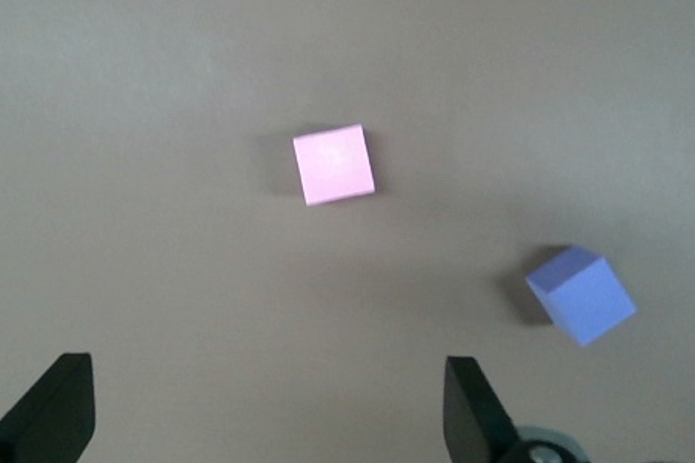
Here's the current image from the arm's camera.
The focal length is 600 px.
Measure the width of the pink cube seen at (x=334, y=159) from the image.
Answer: 6.2 centimetres
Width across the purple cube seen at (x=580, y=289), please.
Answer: 7.0 centimetres
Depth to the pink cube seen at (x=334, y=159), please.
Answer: 53.7 centimetres
